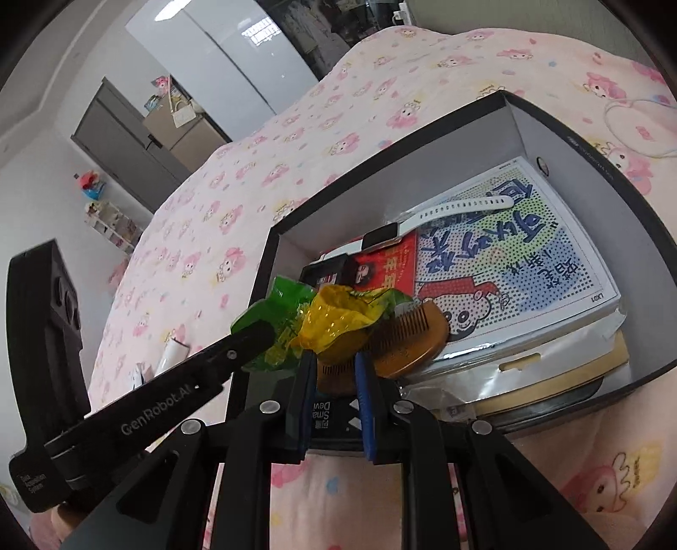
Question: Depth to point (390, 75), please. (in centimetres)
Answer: 49.4 cm

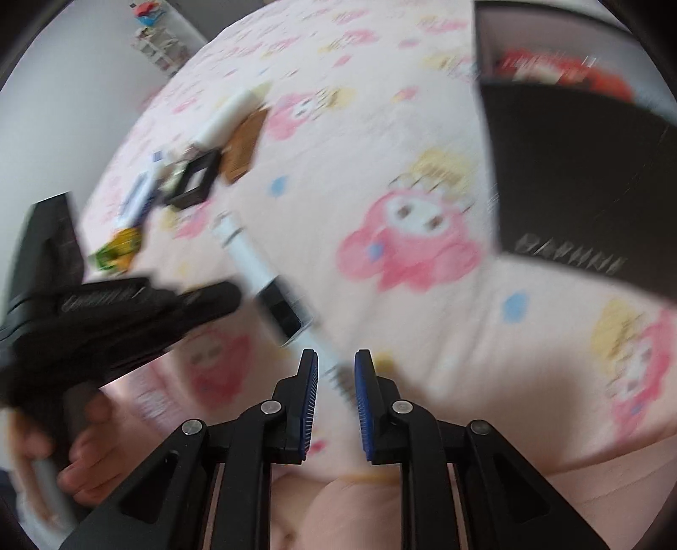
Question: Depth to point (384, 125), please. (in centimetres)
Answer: 17.2 cm

